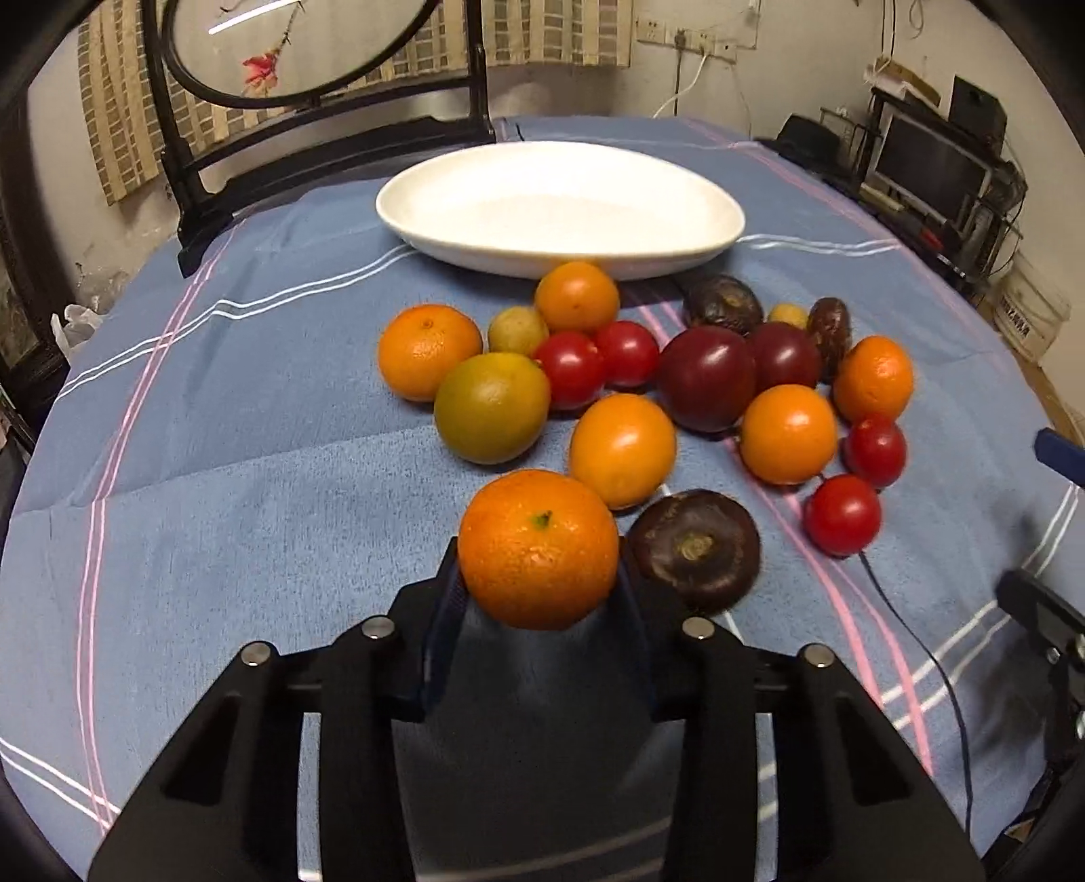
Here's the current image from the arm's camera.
Q1. How wide is the orange, for grasping purposes?
[a] 41 mm
[b] 57 mm
A1. [a] 41 mm

Q2. Looking at this photo, what's the depth of the orange?
[a] 150 mm
[b] 94 mm
[c] 239 mm
A2. [b] 94 mm

Q3. Give the 3D distance separating the white oval plate near (557, 204) and the orange near (540, 550).
[a] 431 mm
[b] 280 mm
A3. [b] 280 mm

